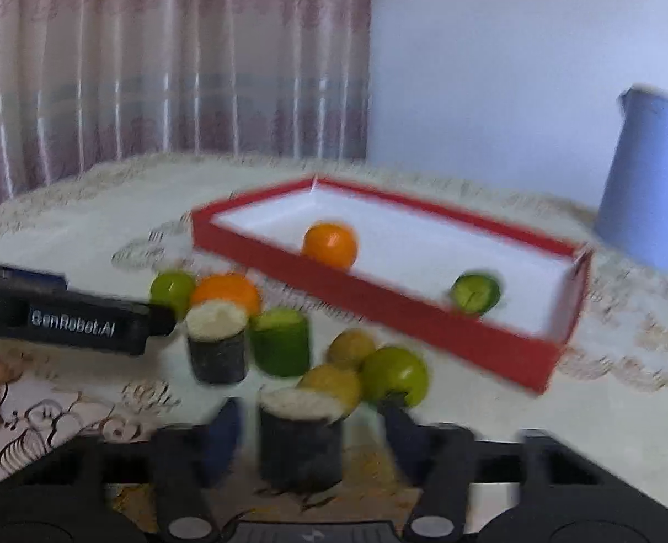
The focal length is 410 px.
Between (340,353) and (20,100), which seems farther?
(20,100)

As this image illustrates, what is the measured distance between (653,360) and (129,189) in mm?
660

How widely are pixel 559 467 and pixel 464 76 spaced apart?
4.122 ft

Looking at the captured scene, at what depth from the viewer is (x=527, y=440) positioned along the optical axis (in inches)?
3.20

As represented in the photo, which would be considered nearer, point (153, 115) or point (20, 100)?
point (20, 100)

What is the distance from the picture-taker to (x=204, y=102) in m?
1.039

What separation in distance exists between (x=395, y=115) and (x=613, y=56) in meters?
0.737

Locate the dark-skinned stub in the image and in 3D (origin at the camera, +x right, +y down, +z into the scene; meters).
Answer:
(300, 437), at (-0.011, 0.057, 0.134)

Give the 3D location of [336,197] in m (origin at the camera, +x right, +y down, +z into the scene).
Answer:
(0.003, -0.084, 0.471)

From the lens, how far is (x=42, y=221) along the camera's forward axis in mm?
441

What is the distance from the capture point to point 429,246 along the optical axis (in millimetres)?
386

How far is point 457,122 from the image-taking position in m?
1.173

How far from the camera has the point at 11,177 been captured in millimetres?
682

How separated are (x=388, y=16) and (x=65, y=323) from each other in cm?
140.4

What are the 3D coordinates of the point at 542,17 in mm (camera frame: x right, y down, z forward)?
(577, -709, 880)

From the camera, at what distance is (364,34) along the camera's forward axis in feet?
4.124

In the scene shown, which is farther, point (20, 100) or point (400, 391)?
point (20, 100)

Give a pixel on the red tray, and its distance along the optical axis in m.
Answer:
[371,294], 0.256 m

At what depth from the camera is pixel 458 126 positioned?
3.858 ft
